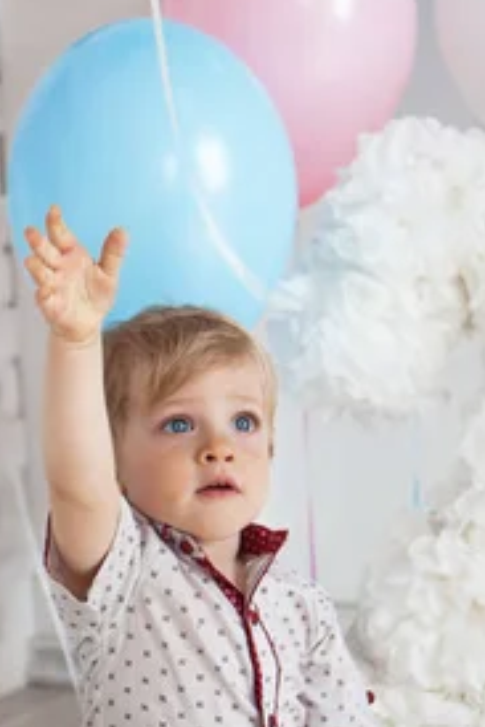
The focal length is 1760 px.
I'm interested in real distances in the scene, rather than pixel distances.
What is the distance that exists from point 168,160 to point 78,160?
0.27 ft

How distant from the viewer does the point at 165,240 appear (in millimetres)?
1567

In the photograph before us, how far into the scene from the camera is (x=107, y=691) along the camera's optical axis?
142 centimetres

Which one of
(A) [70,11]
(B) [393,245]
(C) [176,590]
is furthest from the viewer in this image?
(A) [70,11]

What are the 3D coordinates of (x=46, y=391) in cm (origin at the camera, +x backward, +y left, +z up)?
(-128, 14, -2)

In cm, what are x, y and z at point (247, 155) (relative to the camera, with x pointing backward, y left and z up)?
(-161, 0, 19)

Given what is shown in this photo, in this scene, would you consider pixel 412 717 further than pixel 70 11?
No

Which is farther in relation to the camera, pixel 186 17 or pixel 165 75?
pixel 186 17

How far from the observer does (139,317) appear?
1483mm

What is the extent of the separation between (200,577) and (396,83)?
2.47ft

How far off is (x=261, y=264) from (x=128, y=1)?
2.94 ft

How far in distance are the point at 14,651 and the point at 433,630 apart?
0.90 m

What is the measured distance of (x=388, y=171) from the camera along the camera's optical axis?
70.6 inches

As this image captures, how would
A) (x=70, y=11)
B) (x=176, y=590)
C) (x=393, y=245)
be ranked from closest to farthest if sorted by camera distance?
(x=176, y=590) < (x=393, y=245) < (x=70, y=11)

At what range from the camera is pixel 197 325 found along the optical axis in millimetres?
1458

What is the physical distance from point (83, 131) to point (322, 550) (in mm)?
1327

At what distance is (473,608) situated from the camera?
1834 mm

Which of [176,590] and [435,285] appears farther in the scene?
[435,285]

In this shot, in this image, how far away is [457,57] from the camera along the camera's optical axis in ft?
6.47

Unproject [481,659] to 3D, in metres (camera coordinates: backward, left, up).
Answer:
(-1.82, -0.25, -0.31)

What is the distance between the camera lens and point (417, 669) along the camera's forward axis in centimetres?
182

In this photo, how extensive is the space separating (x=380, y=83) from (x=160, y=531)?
70 cm

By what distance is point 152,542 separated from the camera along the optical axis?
1433 millimetres
